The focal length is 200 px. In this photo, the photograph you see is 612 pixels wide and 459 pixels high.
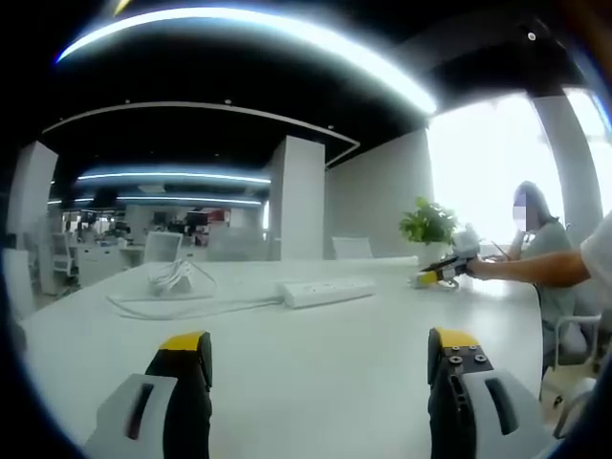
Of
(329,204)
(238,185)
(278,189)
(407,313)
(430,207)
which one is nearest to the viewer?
(407,313)

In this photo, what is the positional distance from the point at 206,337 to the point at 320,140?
3552 mm

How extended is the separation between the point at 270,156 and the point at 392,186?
2.420 meters

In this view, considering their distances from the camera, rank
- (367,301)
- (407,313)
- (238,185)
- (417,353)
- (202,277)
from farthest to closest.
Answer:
(238,185) → (202,277) → (367,301) → (407,313) → (417,353)

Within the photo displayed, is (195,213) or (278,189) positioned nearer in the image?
(278,189)

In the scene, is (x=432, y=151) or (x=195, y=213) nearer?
(x=432, y=151)

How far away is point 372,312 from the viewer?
12.34 inches

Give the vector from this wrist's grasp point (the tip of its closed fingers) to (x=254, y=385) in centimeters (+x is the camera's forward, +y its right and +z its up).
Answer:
(0.2, -4.5, -6.5)

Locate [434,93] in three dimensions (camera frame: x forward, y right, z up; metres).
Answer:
(1.535, 1.369, 1.687)

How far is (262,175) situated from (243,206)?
0.960m

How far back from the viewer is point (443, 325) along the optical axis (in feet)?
0.750

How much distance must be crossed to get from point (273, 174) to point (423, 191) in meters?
2.493

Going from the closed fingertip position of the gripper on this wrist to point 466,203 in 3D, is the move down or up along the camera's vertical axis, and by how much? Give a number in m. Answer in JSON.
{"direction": "up", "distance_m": 0.478}

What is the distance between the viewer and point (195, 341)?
0.087 m

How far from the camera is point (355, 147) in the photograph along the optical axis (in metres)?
3.233

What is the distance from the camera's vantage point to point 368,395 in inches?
4.63

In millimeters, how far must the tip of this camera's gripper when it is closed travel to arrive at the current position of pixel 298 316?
182

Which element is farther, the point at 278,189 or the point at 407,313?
the point at 278,189

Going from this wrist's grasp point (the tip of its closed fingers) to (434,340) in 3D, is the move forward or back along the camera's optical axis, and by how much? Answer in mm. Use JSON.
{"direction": "back", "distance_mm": 35}

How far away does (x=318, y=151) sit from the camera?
128.41 inches

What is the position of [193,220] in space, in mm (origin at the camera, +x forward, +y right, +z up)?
(4272, -2930, 503)

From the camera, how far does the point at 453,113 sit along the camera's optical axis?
163.2cm

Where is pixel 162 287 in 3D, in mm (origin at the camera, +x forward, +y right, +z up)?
(311, -302, -92)

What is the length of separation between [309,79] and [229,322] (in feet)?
8.208

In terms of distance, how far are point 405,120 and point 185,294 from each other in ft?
10.199

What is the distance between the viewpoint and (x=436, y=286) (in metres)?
0.468

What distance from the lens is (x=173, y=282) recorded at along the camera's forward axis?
1.110 ft
